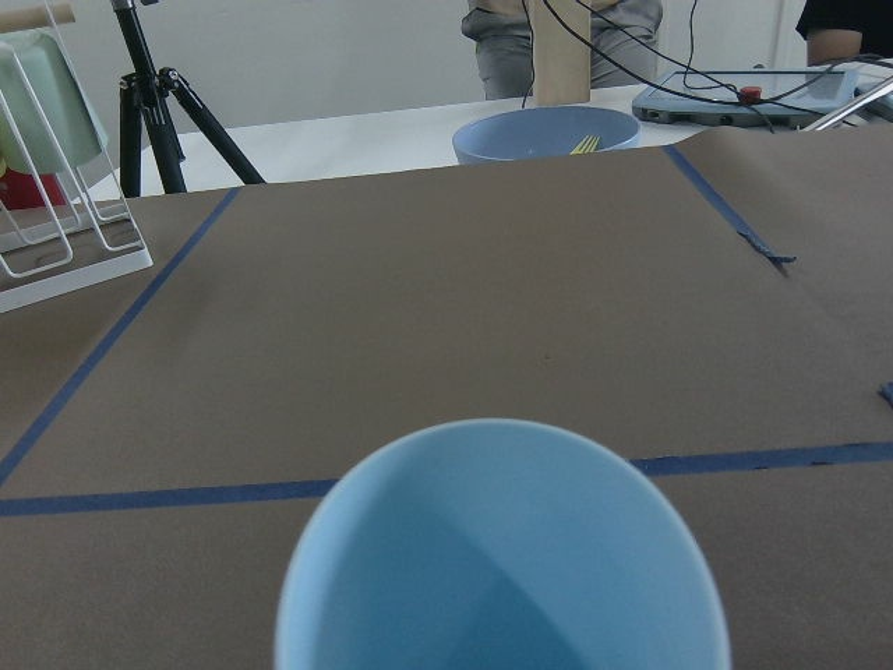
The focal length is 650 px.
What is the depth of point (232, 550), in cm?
24.8
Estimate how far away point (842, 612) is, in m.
0.201
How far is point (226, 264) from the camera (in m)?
0.469
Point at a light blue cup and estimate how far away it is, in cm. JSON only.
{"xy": [484, 543], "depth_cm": 17.4}
